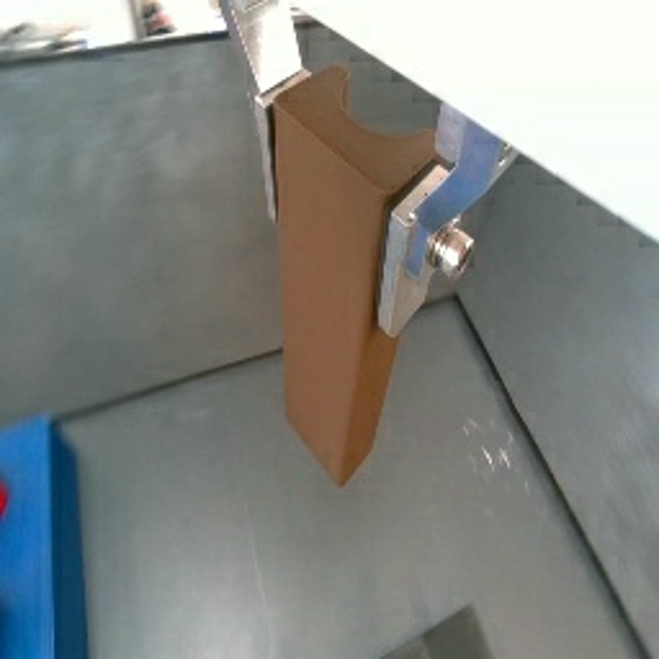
From the viewpoint of this photo, the surface at 199,75 is 33.1cm away.
The surface at 50,83 and the surface at 405,495 sit about 37.0cm from each other.
Measured in 3D, the distance from the surface at 271,505 to the surface at 310,307 is 19.9cm.
The camera sees the surface at 50,83 at a depth of 30.4cm.
Going straight from the surface at 124,395 to the surface at 196,258 covers 11.0cm.
In camera coordinates, the surface at 405,495 has a depth of 33.2cm.
